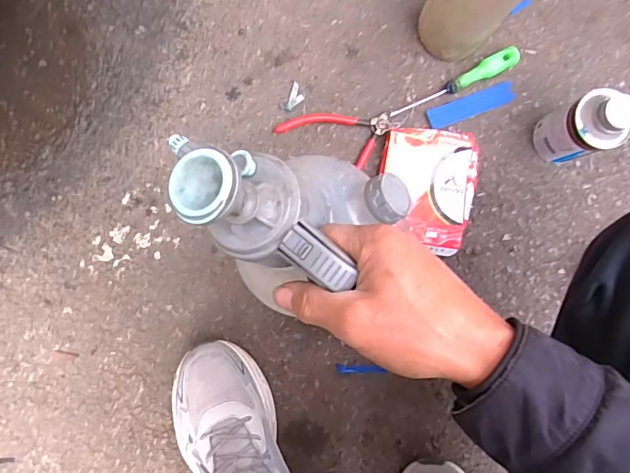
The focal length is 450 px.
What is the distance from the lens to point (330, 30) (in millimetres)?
568

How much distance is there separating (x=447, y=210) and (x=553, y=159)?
0.150 m

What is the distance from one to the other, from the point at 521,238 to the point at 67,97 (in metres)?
0.594

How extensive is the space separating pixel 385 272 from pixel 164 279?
1.233 feet

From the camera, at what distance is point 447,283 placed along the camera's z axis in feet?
0.855

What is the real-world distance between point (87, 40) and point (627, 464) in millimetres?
648

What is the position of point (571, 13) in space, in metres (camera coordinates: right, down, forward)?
(0.330, -0.287, 0.580)

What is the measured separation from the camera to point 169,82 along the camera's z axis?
55.7cm

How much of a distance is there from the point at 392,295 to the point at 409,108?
0.379 meters

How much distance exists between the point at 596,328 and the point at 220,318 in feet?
1.302

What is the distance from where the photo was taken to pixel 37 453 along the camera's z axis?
1.778ft

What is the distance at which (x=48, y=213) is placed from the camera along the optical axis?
54.8 centimetres

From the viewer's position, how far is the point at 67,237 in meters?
0.549

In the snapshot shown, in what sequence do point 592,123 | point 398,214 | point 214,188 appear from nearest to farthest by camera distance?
point 214,188
point 398,214
point 592,123

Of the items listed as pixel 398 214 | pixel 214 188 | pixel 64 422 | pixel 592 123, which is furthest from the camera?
pixel 64 422

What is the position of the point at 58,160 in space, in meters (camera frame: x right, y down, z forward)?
(-0.314, -0.093, 0.550)

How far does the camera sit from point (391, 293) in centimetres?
25.2

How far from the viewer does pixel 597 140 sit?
1.602ft

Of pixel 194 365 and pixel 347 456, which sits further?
pixel 347 456

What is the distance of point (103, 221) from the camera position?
21.73 inches

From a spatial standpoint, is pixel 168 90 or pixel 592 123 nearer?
pixel 592 123

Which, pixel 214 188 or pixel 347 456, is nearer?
pixel 214 188

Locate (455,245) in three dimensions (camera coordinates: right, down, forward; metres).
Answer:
(0.173, 0.011, 0.552)
